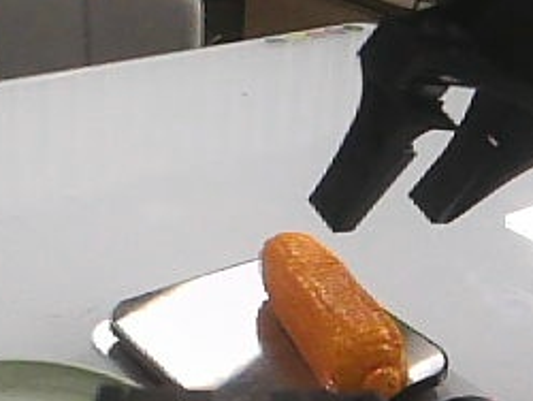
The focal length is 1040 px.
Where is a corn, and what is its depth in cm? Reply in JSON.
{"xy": [352, 346], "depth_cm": 47.6}
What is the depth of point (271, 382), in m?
0.509
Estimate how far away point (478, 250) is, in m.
0.727
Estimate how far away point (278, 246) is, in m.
0.560
